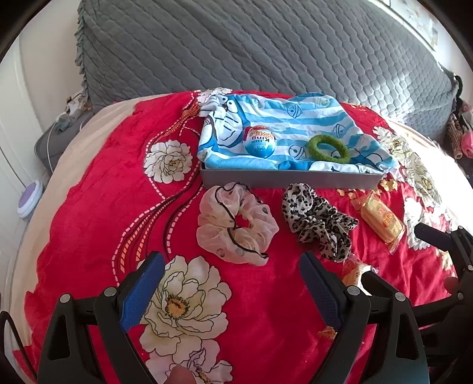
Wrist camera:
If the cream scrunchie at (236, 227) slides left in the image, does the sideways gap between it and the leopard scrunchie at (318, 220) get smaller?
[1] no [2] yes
[1]
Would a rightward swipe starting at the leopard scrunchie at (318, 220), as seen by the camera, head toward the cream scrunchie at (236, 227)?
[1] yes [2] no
[2]
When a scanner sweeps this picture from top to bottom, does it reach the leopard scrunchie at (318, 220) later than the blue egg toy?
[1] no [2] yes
[2]
